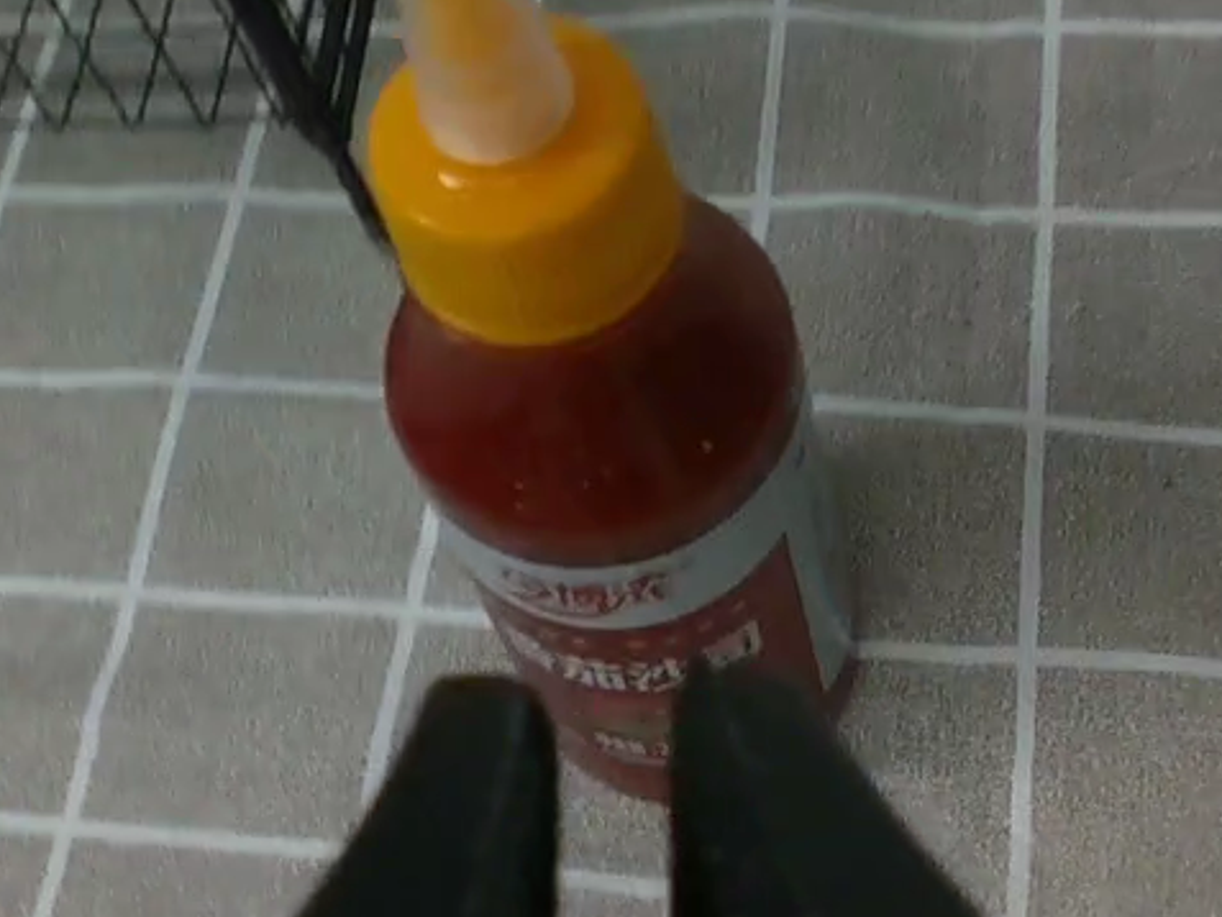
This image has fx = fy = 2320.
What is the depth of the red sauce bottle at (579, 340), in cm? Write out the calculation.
True size ≈ 5.0 cm
Edges: (393, 430), (761, 254)
Size in pixels = sqrt((761 - 393)^2 + (430 - 254)^2) = 408 px
Distance = focal length * true size / size in pixels = 2320 * 5.0 / 408 = 28.4 cm
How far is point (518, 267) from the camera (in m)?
0.244
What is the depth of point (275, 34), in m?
0.355
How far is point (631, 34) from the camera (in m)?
0.434
